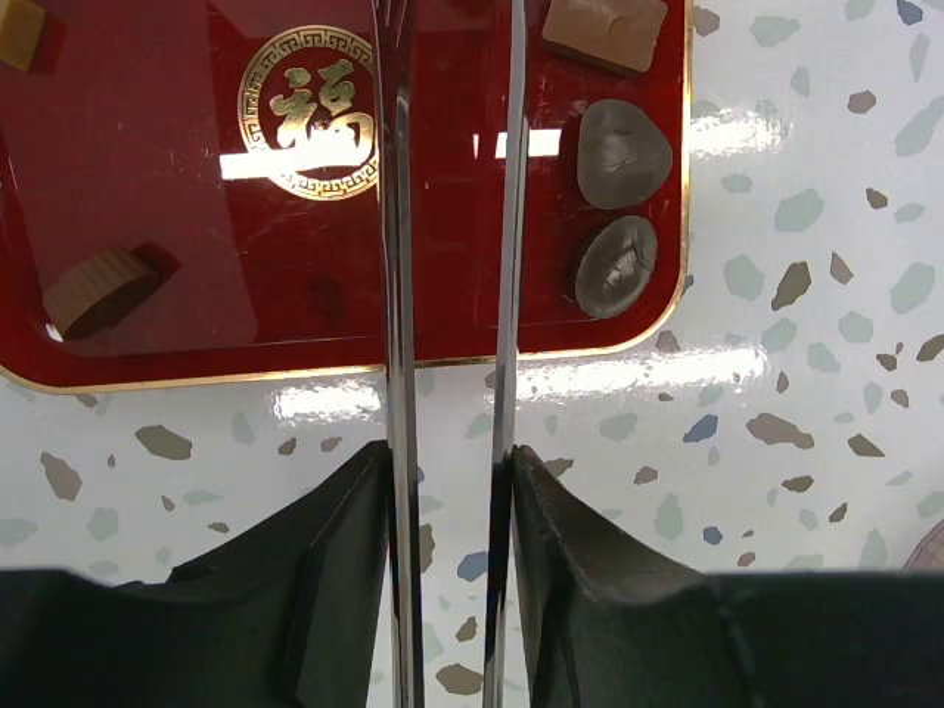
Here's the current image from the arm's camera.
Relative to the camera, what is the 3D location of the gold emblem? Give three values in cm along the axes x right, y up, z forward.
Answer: [-5.7, 7.3, 19.4]
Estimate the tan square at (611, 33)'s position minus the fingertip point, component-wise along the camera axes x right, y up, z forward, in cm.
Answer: [4.8, 12.5, 2.7]
